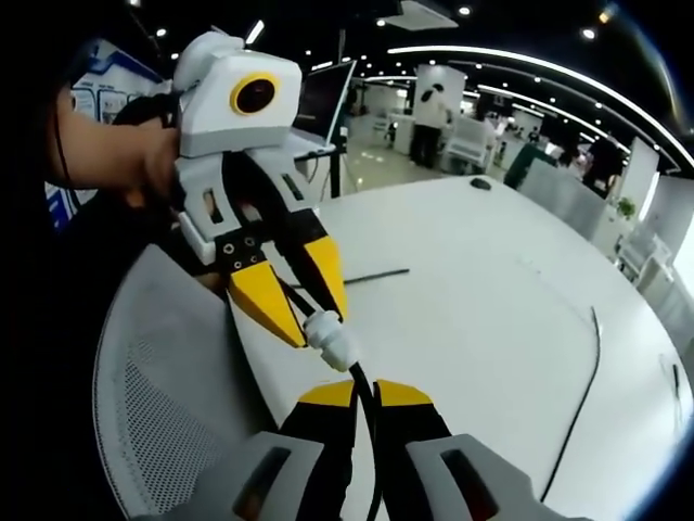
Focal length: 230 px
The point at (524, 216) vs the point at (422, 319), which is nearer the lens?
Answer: the point at (422, 319)
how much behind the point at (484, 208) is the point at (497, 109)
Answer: 169.0 cm
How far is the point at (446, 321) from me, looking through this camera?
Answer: 33.4 cm
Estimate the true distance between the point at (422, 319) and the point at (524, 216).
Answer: 67.5 cm
